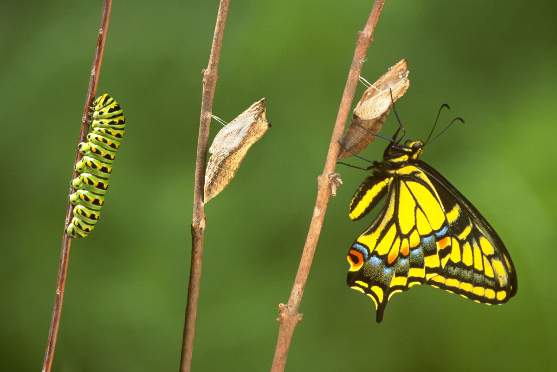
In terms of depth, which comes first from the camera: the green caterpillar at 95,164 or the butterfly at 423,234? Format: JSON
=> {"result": "green caterpillar"}
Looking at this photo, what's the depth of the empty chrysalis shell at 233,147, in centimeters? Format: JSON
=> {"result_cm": 15.8}
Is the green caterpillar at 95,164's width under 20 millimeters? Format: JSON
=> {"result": true}
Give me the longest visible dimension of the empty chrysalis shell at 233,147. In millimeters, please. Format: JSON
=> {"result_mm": 26}
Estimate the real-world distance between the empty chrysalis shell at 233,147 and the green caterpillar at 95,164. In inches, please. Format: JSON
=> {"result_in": 1.5}
